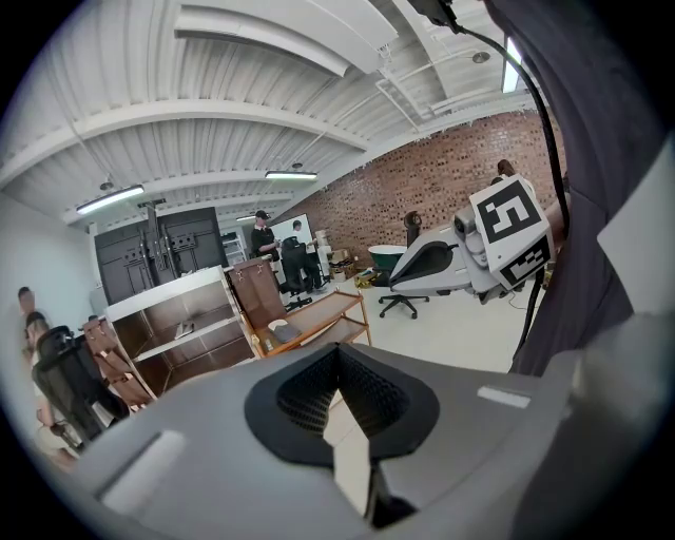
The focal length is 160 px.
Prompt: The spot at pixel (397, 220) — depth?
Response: Approximately 304.3 cm.

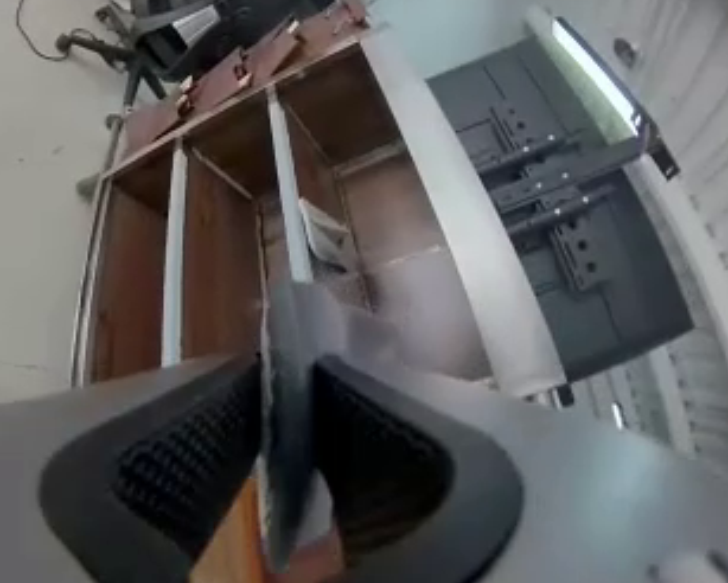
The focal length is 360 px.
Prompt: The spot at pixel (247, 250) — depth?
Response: Approximately 104.6 cm.

